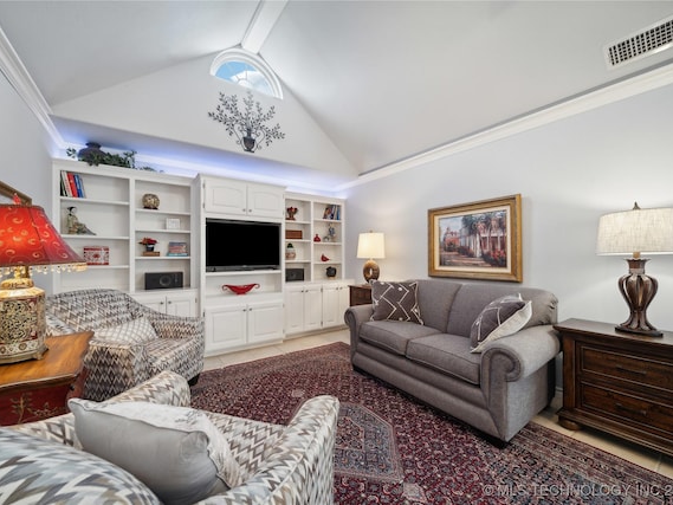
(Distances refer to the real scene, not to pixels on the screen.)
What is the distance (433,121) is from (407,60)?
685 mm

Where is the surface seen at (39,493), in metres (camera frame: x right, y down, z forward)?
(-0.40, 0.33, 0.35)

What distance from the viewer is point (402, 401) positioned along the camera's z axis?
2294mm

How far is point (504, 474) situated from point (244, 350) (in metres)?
2.78

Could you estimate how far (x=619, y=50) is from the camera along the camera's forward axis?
2032mm

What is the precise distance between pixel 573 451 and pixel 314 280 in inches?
127

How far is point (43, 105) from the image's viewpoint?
2.17m

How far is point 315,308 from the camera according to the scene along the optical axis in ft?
13.6

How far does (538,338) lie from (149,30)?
3667mm

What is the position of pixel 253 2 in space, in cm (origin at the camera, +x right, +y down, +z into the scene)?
(-76, -225, 249)

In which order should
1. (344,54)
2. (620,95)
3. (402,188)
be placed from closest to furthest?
(620,95) → (344,54) → (402,188)

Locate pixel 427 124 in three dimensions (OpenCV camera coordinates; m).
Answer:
(0.99, -1.42, 3.19)

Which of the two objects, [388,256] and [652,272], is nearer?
[652,272]

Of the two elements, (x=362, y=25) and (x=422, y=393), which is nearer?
(x=422, y=393)

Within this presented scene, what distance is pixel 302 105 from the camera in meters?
3.84

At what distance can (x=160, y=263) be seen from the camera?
3292mm

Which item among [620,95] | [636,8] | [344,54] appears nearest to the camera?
[636,8]

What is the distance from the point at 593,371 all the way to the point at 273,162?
3.63 metres

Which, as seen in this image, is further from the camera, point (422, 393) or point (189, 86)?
point (189, 86)

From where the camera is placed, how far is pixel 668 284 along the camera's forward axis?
2021mm

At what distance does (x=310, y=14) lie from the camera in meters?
2.66

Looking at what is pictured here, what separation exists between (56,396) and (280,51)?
3.63 m

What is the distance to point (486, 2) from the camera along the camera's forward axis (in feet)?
6.88
